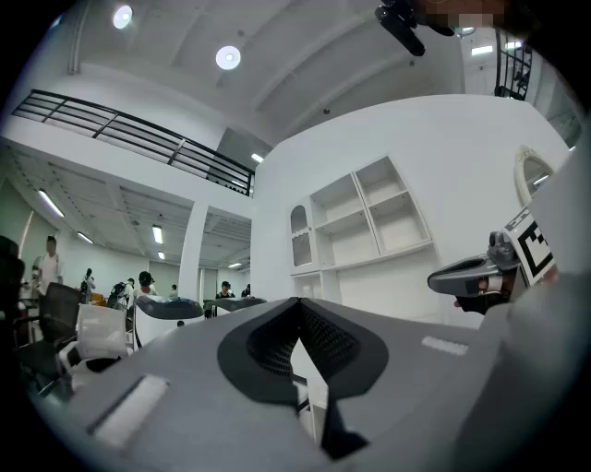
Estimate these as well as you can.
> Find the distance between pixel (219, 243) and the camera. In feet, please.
12.5
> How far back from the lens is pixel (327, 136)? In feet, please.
4.9
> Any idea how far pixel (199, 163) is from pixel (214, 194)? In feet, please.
2.6
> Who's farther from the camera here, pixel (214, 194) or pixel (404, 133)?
pixel (214, 194)
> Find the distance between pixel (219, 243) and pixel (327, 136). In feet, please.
12.6
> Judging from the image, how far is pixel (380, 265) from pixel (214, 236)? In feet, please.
12.1
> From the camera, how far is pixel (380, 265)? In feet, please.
2.9
